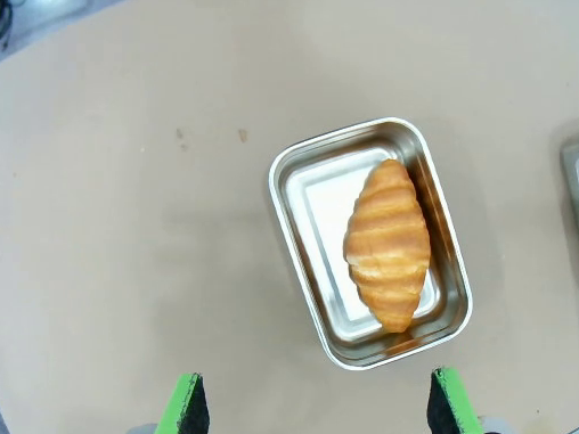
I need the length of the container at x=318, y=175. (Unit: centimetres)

19.1 cm

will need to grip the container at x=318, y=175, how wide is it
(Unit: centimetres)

13.3 cm

